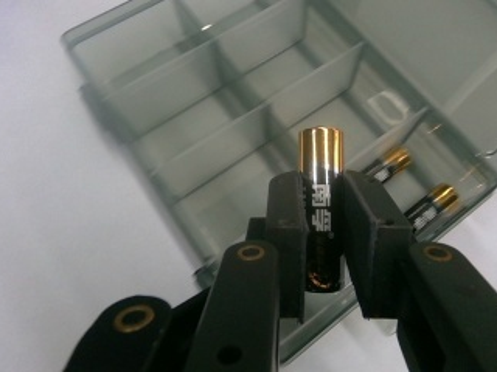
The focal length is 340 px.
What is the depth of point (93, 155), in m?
0.198
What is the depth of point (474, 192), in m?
0.177
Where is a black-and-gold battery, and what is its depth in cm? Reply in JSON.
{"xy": [320, 140], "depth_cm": 9.1}
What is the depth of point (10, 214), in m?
0.186
